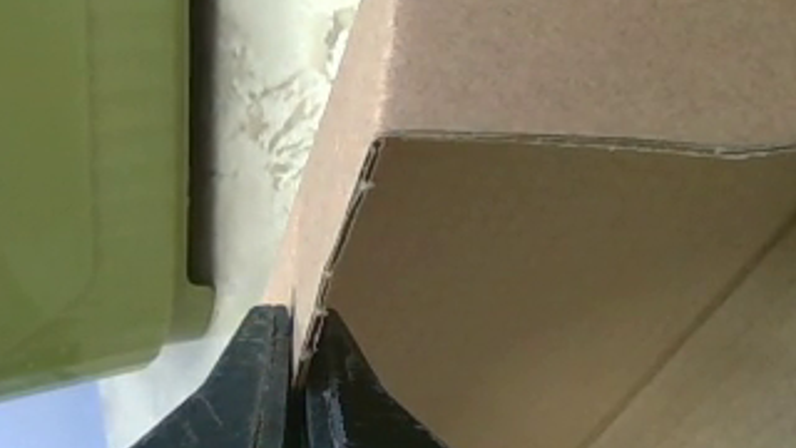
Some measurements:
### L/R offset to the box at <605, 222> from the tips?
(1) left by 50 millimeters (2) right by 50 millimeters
2

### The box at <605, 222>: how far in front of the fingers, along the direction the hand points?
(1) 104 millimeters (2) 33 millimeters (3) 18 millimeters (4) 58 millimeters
3

